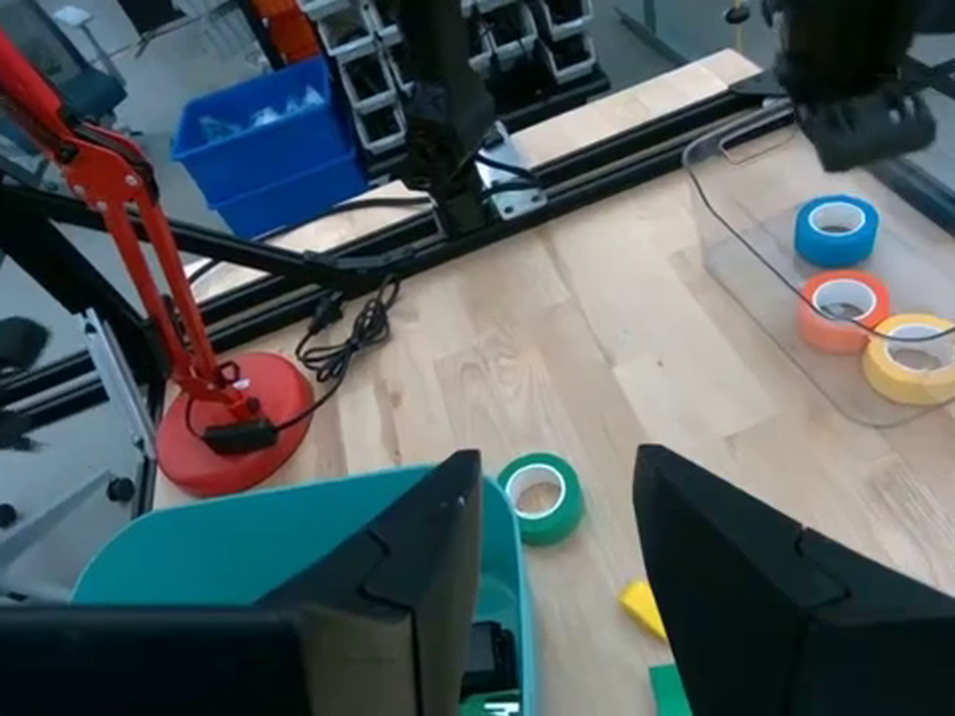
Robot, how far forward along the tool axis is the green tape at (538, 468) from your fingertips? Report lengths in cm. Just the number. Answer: 31.2
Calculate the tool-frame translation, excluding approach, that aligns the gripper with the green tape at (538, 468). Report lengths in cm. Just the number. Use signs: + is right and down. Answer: (2.0, 17.9)
